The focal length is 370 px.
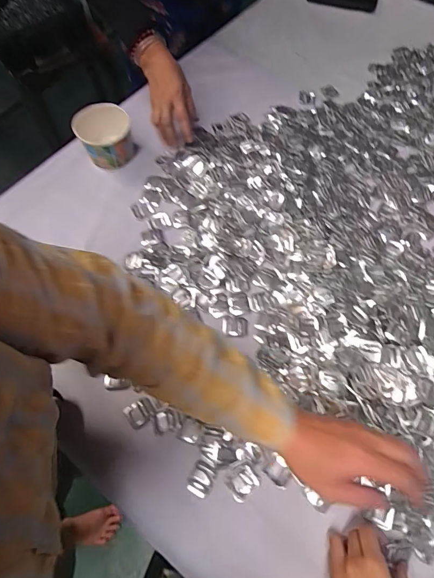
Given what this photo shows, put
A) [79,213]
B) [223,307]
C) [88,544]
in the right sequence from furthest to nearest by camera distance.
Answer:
[88,544] > [79,213] > [223,307]

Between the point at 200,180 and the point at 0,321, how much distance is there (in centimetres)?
46.1

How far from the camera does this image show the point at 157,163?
66.6 centimetres

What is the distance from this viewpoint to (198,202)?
0.634 m

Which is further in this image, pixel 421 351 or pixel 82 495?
pixel 82 495

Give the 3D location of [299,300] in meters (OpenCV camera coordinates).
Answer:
(0.126, 0.016, 0.558)

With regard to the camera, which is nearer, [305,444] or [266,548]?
[305,444]

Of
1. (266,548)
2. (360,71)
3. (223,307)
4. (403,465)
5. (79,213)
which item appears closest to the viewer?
(403,465)

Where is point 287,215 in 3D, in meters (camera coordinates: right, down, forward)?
(0.116, -0.122, 0.600)

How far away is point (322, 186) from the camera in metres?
0.637

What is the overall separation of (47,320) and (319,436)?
0.261 m

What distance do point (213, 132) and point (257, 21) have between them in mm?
344

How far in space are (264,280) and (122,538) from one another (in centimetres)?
98.6

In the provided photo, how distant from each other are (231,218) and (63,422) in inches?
14.89

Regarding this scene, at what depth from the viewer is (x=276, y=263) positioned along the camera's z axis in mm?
591

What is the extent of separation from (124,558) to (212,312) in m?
0.922

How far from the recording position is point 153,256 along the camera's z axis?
1.935 ft

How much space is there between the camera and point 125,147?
2.078ft

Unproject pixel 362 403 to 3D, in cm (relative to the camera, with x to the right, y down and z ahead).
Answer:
(18.7, 14.7, 48.1)

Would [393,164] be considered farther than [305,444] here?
Yes

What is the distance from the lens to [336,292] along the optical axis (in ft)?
1.822

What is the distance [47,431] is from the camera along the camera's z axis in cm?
32.6

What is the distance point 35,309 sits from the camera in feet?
0.909
